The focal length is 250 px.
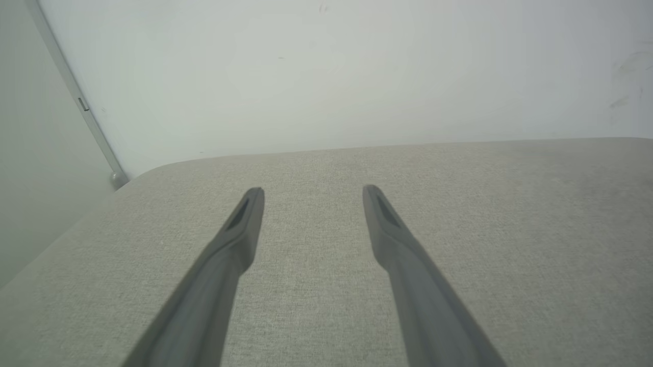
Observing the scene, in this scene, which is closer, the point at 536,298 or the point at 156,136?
the point at 536,298

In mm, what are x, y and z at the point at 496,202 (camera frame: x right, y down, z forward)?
(208, 33, 300)

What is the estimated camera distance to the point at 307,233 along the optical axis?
0.925 ft

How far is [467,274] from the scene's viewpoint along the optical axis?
22.2cm

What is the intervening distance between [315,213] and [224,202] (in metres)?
0.14

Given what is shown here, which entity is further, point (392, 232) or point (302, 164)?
point (302, 164)

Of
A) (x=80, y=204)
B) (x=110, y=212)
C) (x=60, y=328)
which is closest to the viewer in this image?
(x=60, y=328)

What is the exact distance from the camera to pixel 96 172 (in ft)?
2.23

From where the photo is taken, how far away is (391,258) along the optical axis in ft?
0.26

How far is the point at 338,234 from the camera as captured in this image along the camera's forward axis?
0.28 metres

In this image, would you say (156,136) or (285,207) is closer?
(285,207)

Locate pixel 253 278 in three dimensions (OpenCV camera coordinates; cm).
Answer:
(-7.0, 9.9, 23.6)

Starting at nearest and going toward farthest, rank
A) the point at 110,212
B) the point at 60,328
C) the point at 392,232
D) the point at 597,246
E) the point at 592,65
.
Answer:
the point at 392,232, the point at 60,328, the point at 597,246, the point at 110,212, the point at 592,65

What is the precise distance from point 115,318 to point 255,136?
21.01 inches

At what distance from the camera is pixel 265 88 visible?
0.62 meters

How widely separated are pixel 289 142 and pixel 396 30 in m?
0.38

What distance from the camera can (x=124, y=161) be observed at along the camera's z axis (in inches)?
29.66

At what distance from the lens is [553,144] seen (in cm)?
44.5

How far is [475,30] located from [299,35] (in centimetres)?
39.1

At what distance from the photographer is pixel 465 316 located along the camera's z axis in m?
0.06

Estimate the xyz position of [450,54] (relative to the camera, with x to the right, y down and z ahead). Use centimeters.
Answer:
(28.6, -28.0, 56.4)

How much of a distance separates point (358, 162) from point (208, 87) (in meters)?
0.46

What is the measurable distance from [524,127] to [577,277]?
57.2cm
